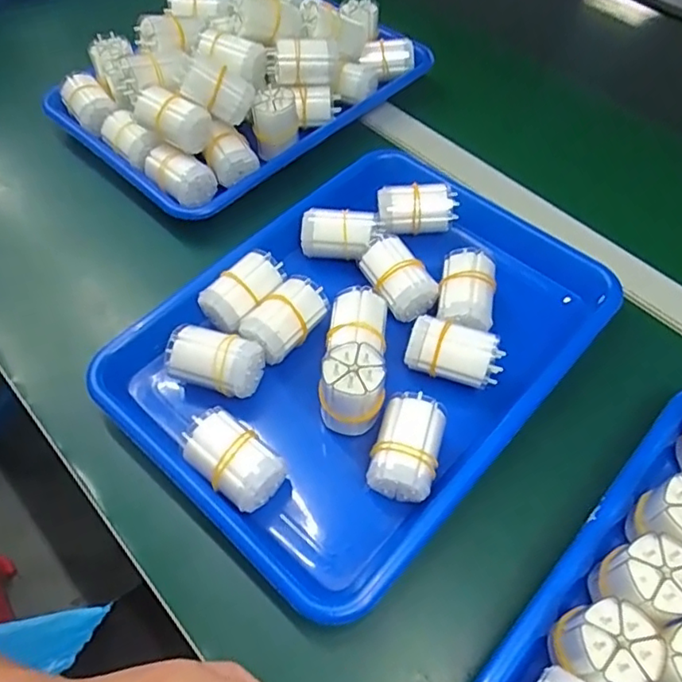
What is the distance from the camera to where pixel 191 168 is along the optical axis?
1.663ft

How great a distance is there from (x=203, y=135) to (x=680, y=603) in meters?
0.467

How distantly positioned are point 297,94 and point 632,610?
0.487 metres

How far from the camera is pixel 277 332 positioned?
0.413m

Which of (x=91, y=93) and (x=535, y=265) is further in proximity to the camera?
(x=91, y=93)

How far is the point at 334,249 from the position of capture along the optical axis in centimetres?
47.4

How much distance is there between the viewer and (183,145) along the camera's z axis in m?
0.510

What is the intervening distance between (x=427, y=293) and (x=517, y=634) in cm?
22.7

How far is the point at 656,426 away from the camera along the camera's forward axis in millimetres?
385

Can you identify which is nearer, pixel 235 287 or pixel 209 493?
pixel 209 493

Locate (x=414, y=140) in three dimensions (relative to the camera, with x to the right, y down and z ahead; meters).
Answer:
(0.073, -0.201, 0.599)

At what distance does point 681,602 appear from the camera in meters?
0.292

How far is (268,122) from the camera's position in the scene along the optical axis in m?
0.532

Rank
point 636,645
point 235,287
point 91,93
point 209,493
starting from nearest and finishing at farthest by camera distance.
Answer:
point 636,645 < point 209,493 < point 235,287 < point 91,93

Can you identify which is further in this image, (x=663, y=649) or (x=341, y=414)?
(x=341, y=414)

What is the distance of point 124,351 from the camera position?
42.1cm

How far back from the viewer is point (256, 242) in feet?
1.569

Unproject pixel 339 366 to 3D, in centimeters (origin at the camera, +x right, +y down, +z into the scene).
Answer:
(-0.1, 1.6, 36.7)

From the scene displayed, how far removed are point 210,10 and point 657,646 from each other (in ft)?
2.074

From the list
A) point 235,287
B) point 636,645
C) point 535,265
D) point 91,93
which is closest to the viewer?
point 636,645

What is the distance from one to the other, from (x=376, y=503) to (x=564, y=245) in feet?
0.830

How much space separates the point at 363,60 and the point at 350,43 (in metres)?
0.023

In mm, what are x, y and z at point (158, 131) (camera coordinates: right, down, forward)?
(-153, -176, 503)
